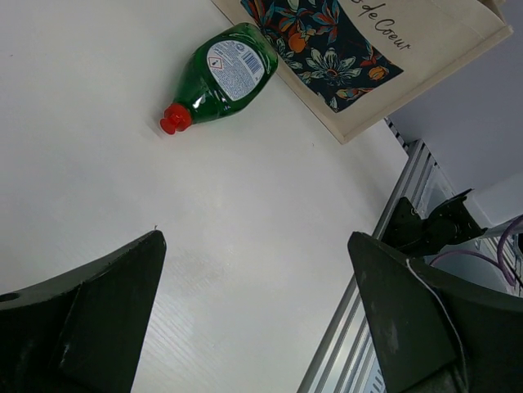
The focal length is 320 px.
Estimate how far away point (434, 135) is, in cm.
74.8
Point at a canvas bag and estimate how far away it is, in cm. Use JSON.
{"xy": [358, 57], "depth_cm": 44.8}
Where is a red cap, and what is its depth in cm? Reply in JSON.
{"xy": [176, 119], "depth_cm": 34.7}
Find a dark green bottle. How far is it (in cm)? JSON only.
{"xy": [231, 67], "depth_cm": 40.0}
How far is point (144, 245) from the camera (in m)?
0.124
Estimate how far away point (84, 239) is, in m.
0.295
